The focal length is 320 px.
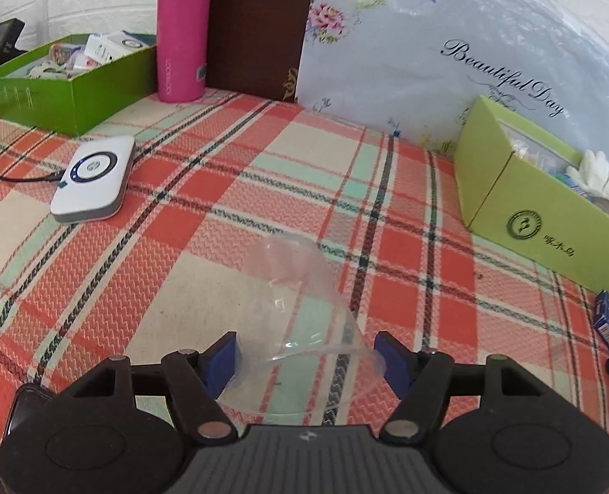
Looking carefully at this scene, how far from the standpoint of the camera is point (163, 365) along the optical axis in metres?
0.087

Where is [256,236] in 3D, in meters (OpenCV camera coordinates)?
(-0.033, -0.007, 0.213)

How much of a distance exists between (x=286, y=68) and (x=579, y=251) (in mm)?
391

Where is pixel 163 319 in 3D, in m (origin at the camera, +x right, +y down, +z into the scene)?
(-0.078, 0.040, 0.161)

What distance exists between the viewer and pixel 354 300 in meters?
0.194

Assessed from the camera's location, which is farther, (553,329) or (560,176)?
(560,176)

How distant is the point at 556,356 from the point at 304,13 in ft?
1.401

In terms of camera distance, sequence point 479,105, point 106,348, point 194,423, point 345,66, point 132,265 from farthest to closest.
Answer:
1. point 345,66
2. point 479,105
3. point 132,265
4. point 106,348
5. point 194,423

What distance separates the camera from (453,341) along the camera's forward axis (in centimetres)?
18.5

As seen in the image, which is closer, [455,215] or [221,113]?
[455,215]

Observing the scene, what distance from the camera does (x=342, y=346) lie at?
0.170 metres

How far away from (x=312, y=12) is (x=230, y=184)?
9.18 inches

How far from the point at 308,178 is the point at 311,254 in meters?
0.083

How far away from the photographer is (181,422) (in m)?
0.061

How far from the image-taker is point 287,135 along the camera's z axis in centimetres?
31.1

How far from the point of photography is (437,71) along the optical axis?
30.5cm

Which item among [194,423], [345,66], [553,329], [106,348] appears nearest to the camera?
[194,423]

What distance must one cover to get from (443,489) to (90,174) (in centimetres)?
27.0

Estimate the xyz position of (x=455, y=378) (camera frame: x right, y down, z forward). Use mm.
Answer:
(48, 41, 86)

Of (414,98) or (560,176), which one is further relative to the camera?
(414,98)

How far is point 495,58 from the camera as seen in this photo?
267 mm

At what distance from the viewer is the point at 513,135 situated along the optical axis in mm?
314

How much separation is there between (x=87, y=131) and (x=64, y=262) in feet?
0.623
